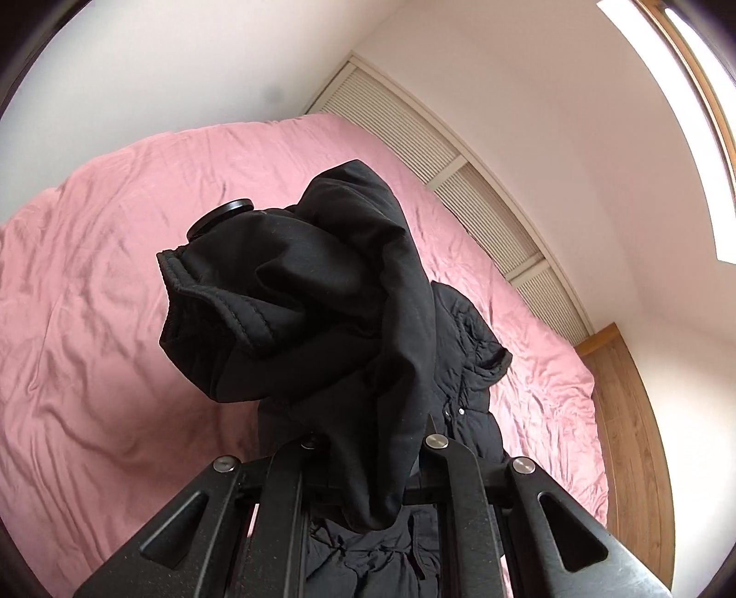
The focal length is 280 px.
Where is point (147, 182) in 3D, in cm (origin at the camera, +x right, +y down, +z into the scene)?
(-32.7, -18.8, 27.8)

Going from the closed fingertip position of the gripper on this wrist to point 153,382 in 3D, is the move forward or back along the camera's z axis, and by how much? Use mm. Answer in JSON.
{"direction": "forward", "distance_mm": 93}

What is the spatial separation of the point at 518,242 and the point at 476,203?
0.328 m

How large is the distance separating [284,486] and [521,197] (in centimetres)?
151.7

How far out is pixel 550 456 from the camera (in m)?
0.789

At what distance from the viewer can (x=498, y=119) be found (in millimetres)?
1000

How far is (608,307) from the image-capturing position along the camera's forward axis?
1373 mm

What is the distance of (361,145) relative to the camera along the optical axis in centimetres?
94.1

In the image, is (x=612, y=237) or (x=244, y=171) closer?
(x=244, y=171)

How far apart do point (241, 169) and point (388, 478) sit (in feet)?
1.852

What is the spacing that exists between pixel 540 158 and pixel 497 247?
0.565m

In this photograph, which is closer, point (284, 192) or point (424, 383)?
point (424, 383)

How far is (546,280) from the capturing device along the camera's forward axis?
143.5 centimetres

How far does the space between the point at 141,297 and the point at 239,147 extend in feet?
1.321

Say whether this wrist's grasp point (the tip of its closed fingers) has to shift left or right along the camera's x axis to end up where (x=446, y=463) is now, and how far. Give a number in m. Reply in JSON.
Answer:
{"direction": "right", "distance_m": 0.019}

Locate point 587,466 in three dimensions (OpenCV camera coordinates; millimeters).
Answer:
(900, 645, 810)

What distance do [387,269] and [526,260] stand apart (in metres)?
1.642

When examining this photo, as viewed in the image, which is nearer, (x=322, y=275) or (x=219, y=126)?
(x=322, y=275)

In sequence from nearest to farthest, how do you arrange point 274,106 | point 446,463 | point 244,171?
point 446,463 → point 244,171 → point 274,106

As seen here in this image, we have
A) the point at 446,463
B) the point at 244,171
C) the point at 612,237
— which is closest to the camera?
the point at 446,463

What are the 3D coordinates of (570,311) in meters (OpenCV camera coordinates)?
(1.244, -0.013, 1.490)

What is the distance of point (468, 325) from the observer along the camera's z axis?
696 mm

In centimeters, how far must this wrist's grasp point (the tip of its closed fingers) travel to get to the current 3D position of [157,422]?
24.1

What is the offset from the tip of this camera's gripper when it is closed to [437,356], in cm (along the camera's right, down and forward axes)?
(11.9, 4.5, 38.5)

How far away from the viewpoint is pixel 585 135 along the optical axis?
0.859 m

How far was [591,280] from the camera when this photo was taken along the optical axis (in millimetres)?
1321

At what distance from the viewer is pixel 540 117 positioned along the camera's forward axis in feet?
2.992
